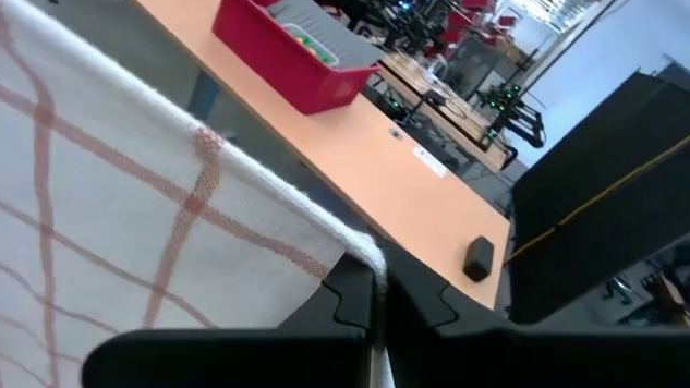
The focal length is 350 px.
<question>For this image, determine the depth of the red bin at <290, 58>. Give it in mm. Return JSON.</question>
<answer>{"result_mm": 1308}</answer>
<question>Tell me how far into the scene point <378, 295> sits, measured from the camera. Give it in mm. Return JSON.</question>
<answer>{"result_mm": 88}</answer>
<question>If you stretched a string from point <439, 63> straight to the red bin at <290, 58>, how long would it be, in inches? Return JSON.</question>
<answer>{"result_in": 75.2}</answer>
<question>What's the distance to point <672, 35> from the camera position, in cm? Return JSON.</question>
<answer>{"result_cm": 342.3}</answer>
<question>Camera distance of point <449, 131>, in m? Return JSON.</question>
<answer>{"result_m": 2.165}</answer>
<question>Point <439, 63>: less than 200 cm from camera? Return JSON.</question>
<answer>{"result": false}</answer>
